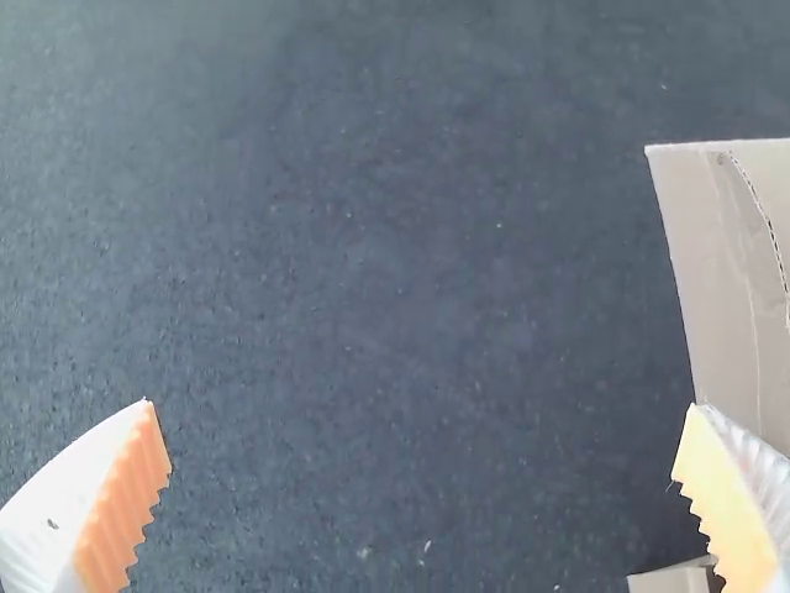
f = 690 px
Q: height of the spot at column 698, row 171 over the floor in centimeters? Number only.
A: 12
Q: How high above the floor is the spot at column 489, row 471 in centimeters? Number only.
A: 0
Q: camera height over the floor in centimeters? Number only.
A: 28
